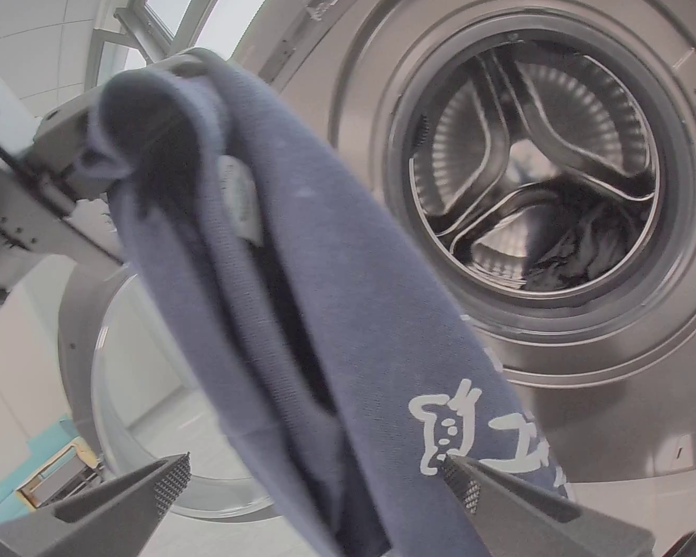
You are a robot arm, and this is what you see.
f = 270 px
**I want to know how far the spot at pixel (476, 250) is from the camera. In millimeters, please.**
Roughly 578 mm.

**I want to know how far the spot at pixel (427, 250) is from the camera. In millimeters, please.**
Roughly 328 mm.

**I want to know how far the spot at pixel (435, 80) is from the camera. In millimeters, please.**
Roughly 238 mm.

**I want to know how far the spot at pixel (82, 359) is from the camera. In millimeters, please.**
Roughly 221 mm.

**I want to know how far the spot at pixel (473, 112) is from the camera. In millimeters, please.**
Roughly 460 mm.

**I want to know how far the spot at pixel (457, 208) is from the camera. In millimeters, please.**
Roughly 559 mm.

